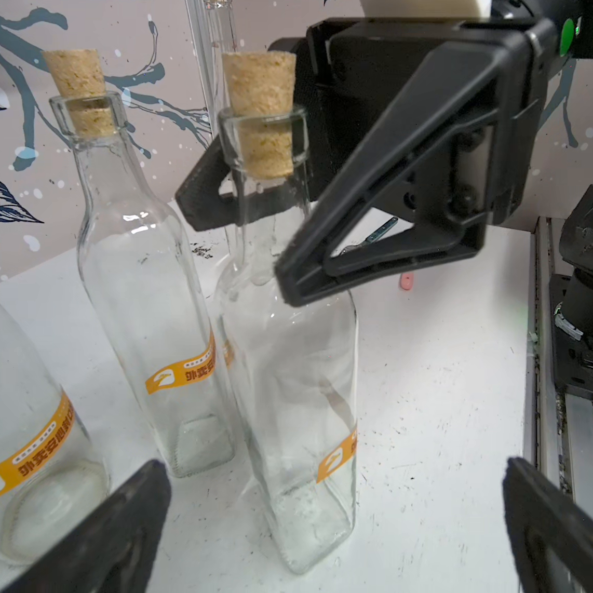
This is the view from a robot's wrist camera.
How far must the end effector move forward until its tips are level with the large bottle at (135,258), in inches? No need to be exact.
4
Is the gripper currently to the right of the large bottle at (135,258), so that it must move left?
yes
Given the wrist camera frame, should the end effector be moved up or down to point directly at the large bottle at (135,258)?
up
